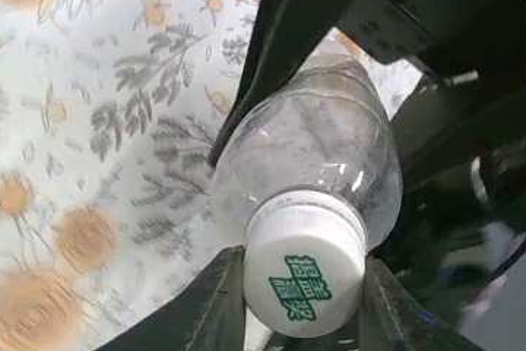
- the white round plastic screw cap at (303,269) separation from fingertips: 1.7 centimetres
